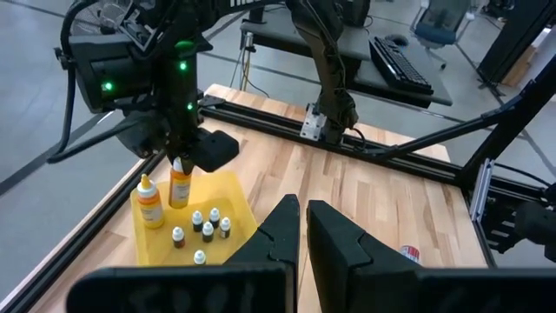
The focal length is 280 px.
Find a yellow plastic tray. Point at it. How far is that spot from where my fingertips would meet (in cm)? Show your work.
Where the fingertips would meet: pixel (306, 208), depth ≈ 11.0 cm
Yellow plastic tray: pixel (217, 192), depth ≈ 58.7 cm
Forward = object depth − fingertip depth = 58.7 − 11.0 = 47.7 cm
Right of the fingertips ≈ -14.1 cm
Down from the fingertips ≈ 5.0 cm
Total distance = √(forward² + right² + down²) = √(47.7² + (-14.1)² + 5.0²) = 50.0 cm
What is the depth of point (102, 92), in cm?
28.8
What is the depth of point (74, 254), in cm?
44.5
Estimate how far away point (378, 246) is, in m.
0.066
